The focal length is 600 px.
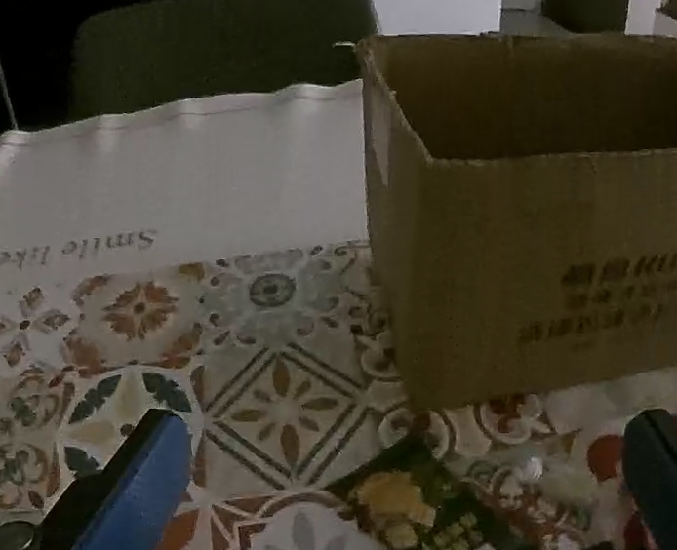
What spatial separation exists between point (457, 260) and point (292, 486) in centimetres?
13.9

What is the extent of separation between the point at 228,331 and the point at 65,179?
0.289 m

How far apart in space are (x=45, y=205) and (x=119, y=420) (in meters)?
0.277

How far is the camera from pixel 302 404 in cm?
32.2

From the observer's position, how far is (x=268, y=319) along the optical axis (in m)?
0.376

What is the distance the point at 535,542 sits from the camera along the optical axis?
244 millimetres

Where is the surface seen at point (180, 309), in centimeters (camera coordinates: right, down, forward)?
(-10.5, 2.3, 38.8)

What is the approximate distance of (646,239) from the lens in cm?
24.1

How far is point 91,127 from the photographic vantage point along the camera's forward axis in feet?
2.039

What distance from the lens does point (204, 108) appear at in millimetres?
623

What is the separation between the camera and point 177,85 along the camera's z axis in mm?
657

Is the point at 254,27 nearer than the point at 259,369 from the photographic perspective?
No

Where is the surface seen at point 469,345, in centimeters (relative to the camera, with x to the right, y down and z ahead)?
(6.1, 3.3, 27.4)

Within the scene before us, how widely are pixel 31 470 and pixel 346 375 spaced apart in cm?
19.1

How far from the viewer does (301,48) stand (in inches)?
26.22

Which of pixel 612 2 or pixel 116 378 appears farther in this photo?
pixel 612 2

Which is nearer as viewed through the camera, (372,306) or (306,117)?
(372,306)
